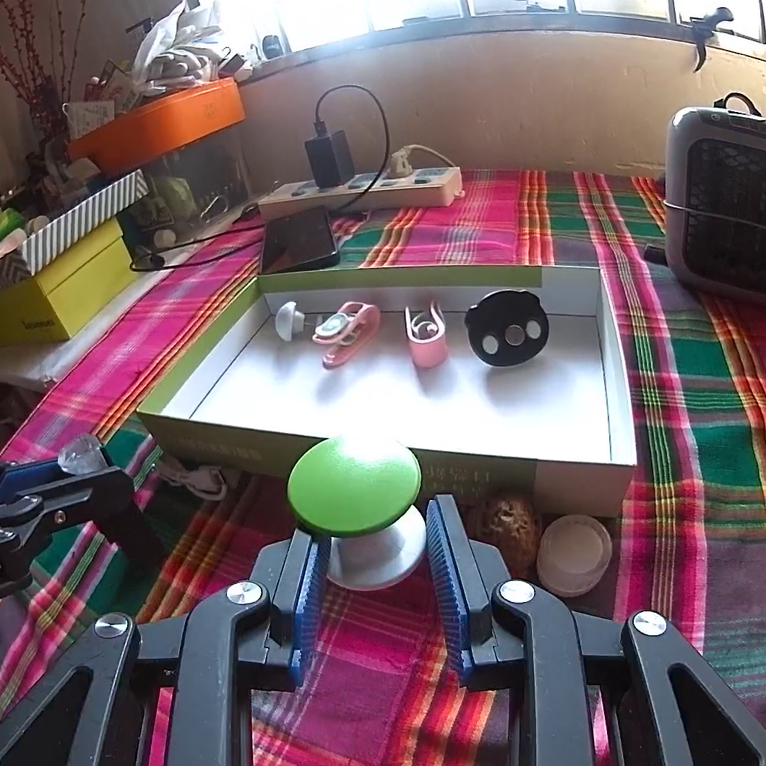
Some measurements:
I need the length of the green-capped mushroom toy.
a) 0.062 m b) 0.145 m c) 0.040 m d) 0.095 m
c
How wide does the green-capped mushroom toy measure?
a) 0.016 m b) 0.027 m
b
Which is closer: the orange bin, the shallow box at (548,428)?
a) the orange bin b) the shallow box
b
